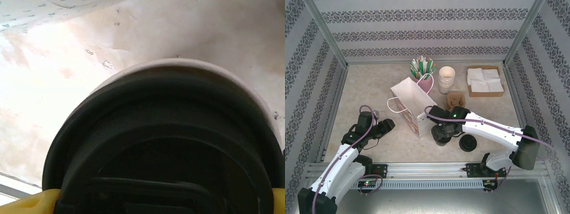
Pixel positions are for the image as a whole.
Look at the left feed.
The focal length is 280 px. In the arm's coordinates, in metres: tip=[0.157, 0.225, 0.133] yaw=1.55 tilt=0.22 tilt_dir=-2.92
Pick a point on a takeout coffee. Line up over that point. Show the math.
Takeout coffee: at (164, 161)
Going straight down, the gripper lands at: (166, 204)
Offset right in the image ≈ 0.000 m
Offset up in the image ≈ 0.018 m
Image right, in the arm's axes = (cos(yaw), sin(yaw)) = (cos(1.55), sin(1.55)) = (0.021, 1.000)
Image up, in the arm's axes = (-sin(yaw), cos(yaw)) = (-1.000, 0.021)
Move = offset right · image right + offset up · image up = 0.000 · (0.021, 1.000) + 0.018 · (-1.000, 0.021) = (-0.018, 0.000) m
Goal = tip + move = (0.157, 0.225) + (-0.018, 0.000) = (0.139, 0.225) m
Length of the move = √((-0.018)² + 0.000²) = 0.018 m
Already lined up (within 0.02 m)? 0.018 < 0.02, so yes
